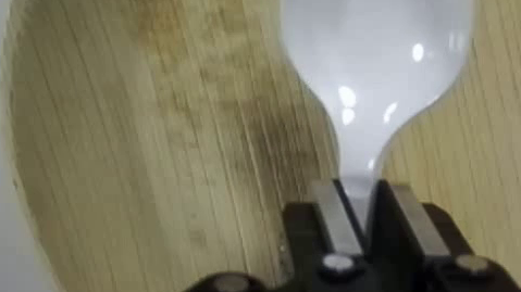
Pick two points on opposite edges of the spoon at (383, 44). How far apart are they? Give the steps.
Physical size ≈ 4.1 cm
Edges: (285, 49), (469, 41)
Size in pixels = √((469 − 285)² + (49 − 41)²) = 184 px
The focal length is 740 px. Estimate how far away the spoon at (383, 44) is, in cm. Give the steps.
Depth = focal length × physical size ÷ size in pixels = 740 × 4.1 ÷ 184 = 16.5 cm
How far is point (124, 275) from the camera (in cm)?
26.8
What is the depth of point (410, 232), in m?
0.140
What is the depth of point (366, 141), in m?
0.169
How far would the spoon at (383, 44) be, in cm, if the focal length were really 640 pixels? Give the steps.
Depth = focal length × physical size ÷ size in pixels = 640 × 4.1 ÷ 184 = 14.3 cm
